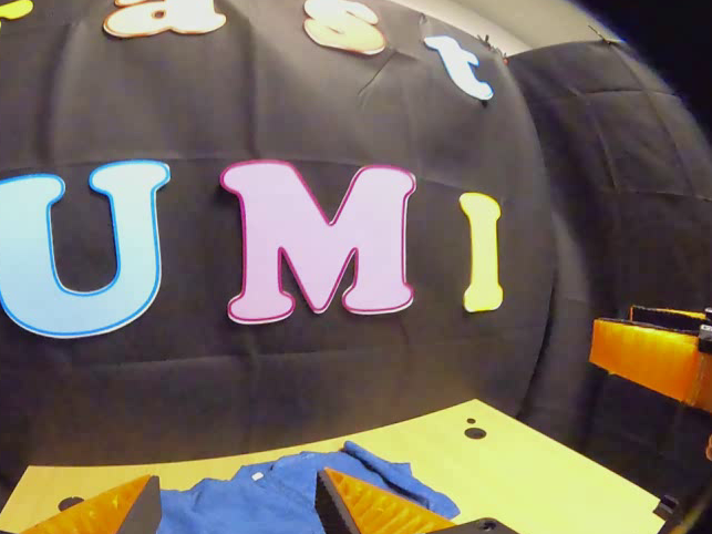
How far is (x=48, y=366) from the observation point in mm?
417

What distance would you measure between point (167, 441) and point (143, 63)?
850mm

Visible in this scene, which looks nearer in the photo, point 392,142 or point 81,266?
point 81,266

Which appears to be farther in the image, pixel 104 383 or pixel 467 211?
pixel 467 211

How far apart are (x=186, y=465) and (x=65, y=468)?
0.950 ft

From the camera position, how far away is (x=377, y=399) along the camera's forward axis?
74.8 cm

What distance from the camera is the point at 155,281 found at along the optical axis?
1.663ft

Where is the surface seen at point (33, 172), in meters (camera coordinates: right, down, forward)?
(-0.492, -0.215, 0.385)

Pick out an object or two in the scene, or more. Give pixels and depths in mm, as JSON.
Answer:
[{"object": "garment", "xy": [258, 524], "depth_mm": 428}]

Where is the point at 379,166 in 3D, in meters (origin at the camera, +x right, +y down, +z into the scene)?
(0.059, -0.227, 0.694)

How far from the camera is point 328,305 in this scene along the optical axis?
0.67 meters

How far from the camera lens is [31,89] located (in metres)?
0.36

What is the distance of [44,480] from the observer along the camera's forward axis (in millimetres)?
386

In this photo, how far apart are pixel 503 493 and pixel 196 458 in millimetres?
642

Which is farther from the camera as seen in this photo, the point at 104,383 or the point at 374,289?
the point at 374,289

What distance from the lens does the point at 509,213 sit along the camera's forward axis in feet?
3.07

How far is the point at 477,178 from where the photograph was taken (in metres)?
0.85

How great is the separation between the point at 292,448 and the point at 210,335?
358 mm
